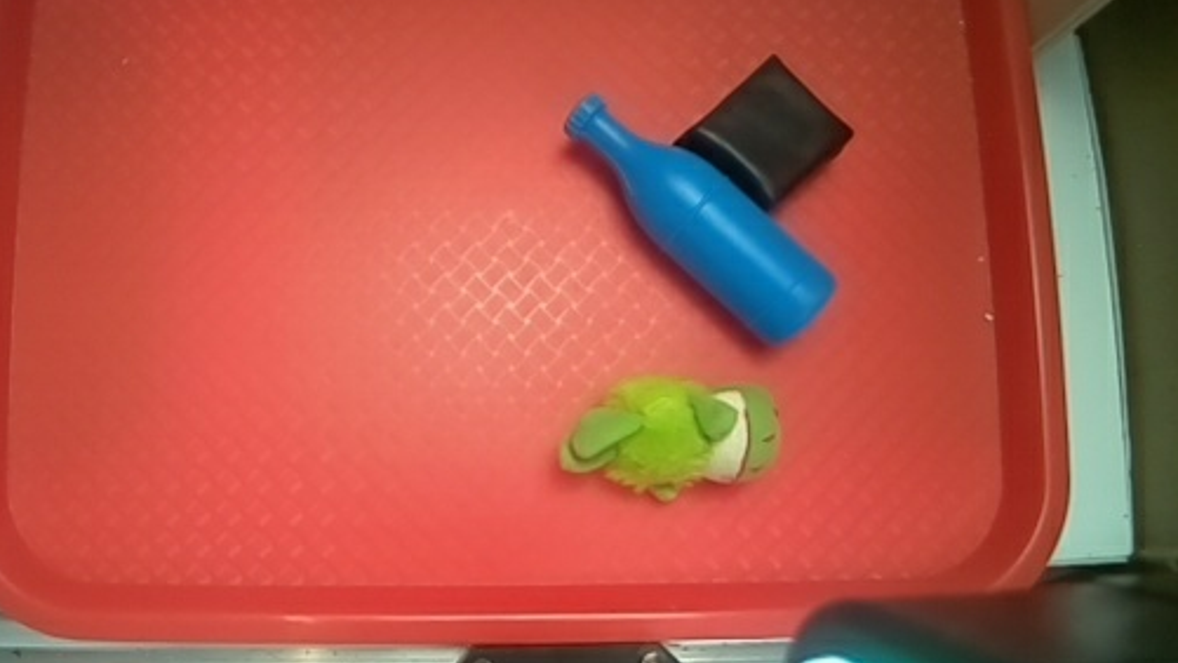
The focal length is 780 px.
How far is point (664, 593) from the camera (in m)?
0.277
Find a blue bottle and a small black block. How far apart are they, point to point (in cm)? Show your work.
Blue bottle: pixel (706, 224), depth ≈ 26.2 cm
Small black block: pixel (774, 130), depth ≈ 26.8 cm
Gap across the image ≈ 4.4 cm
Depth gap = 26.8 − 26.2 = 0.6 cm
Straight-line distance = √(gap across the image² + depth gap²) = √(4.4² + 0.6²) = 4.4 cm
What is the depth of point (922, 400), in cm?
29.0
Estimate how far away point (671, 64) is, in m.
0.294
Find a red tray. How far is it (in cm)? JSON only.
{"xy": [262, 551], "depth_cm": 28.1}
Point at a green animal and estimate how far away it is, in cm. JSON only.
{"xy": [671, 433], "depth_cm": 24.8}
